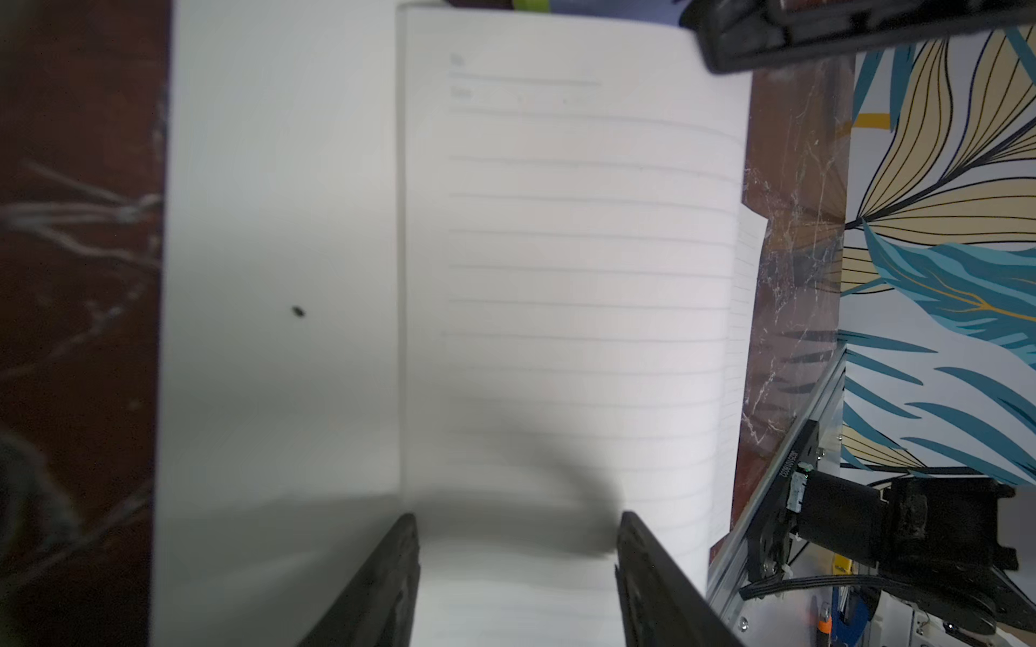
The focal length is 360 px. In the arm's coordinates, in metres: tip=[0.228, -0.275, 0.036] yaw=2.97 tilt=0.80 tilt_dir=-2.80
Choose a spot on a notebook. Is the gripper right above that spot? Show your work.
Notebook: pixel (458, 180)
Going straight down, the gripper lands at: (516, 526)
Gap right in the picture ≈ -0.008 m
Gap up in the picture ≈ 0.083 m
Picture right, in the arm's axes = (cos(yaw), sin(yaw)) = (cos(2.97), sin(2.97)) = (-0.985, 0.171)
Picture up, in the arm's axes = (-sin(yaw), cos(yaw)) = (-0.171, -0.985)
Move = gap right * picture right + gap up * picture up = -0.008 * (-0.985, 0.171) + 0.083 * (-0.171, -0.985) = (-0.006, -0.083) m
New position = tip + move = (0.228, -0.275) + (-0.006, -0.083) = (0.222, -0.358) m
Distance to move = sqrt((-0.006)^2 + (-0.083)^2) = 0.083 m
Lined up (within 0.02 m)? 0.083 >= 0.02, so no
